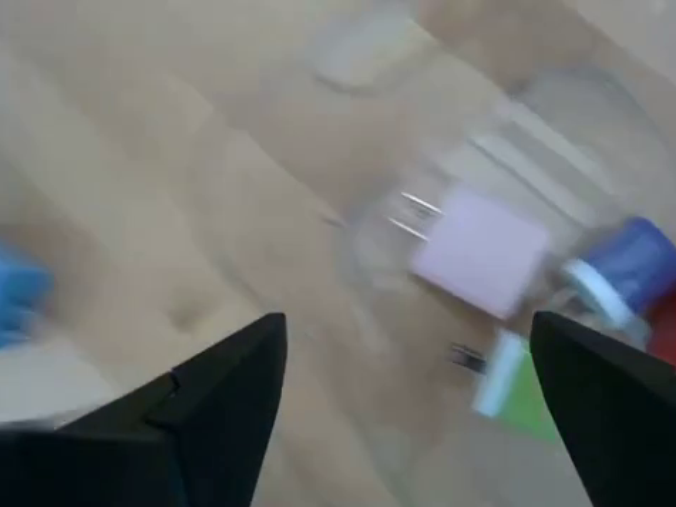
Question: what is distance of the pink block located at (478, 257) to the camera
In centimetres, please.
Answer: 17.8 centimetres

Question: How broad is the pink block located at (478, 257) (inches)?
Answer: 1.6 inches

